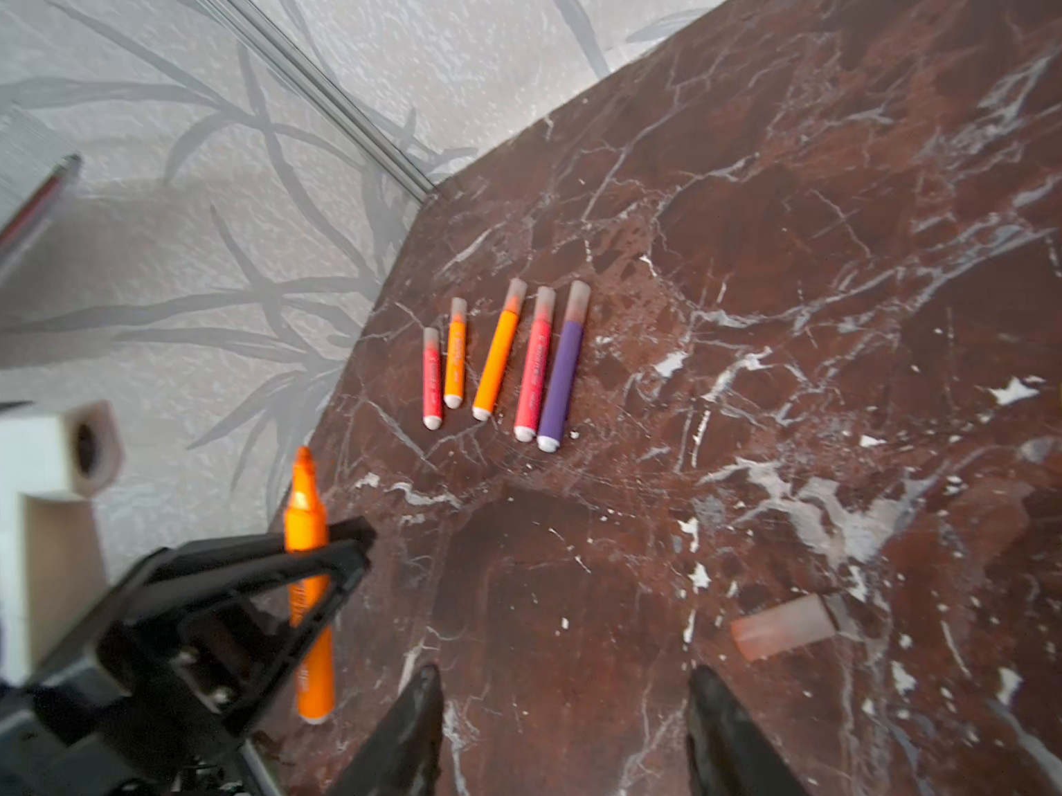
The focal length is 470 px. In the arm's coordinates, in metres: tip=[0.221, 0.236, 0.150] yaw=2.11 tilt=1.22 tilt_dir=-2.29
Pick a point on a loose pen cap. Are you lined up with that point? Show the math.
Loose pen cap: pixel (781, 627)
Spot straight below the gripper: (784, 731)
Offset right in the image ≈ 0.012 m
Offset up in the image ≈ 0.032 m
Image right, in the arm's axes = (cos(yaw), sin(yaw)) = (cos(2.11), sin(2.11)) = (-0.513, 0.858)
Image up, in the arm's axes = (-sin(yaw), cos(yaw)) = (-0.858, -0.513)
Move = offset right × image right + offset up × image up = 0.012 × (-0.513, 0.858) + 0.032 × (-0.858, -0.513) = (-0.034, -0.006) m
Goal = tip + move = (0.221, 0.236) + (-0.034, -0.006) = (0.187, 0.230) m
Length of the move = √((-0.034)² + (-0.006)²) = 0.035 m
Lined up (within 0.02 m)? 0.035 ≥ 0.02, so no
